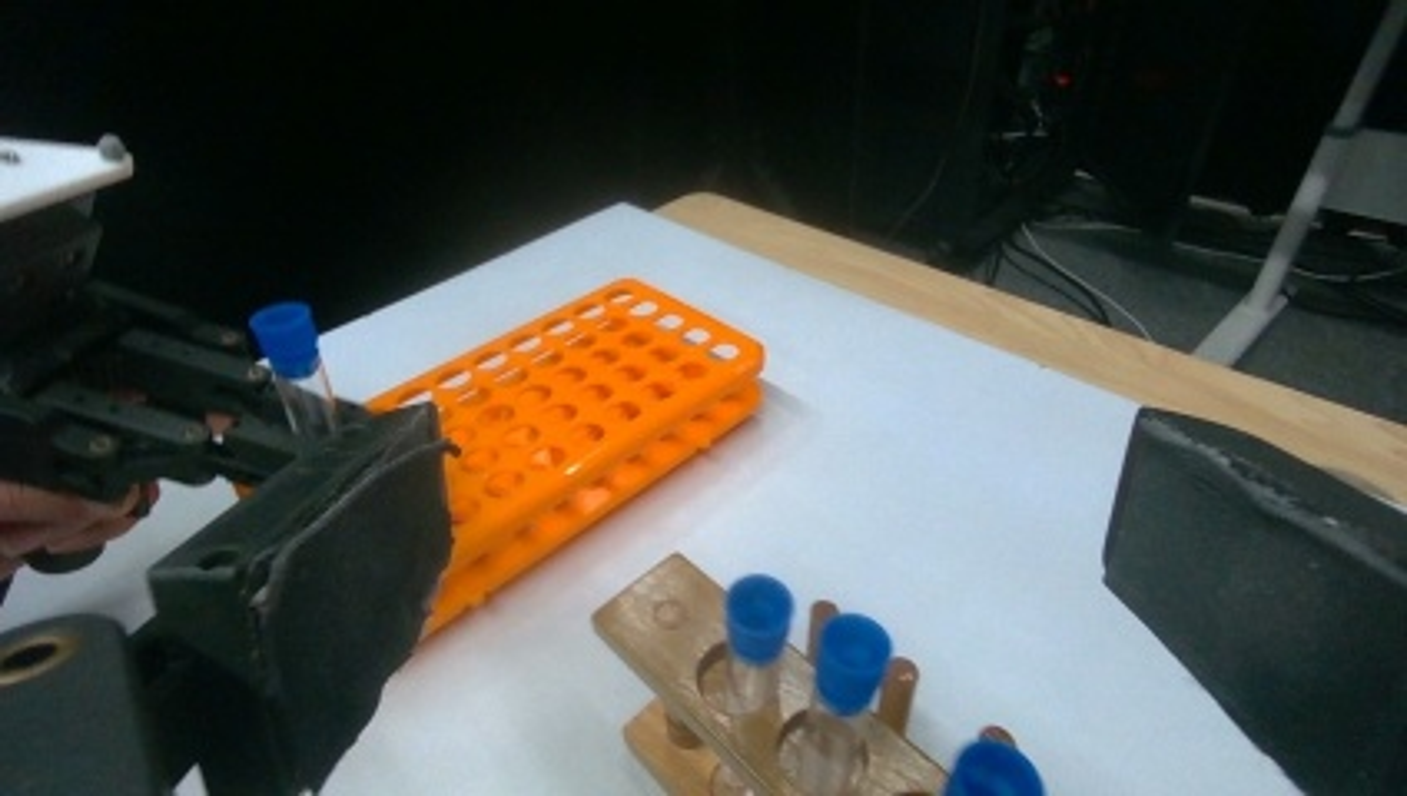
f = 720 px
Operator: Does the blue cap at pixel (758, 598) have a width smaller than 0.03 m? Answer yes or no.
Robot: yes
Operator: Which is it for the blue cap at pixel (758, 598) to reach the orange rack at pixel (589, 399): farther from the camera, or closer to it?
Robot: farther
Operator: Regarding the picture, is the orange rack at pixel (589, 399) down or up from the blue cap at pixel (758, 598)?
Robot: up
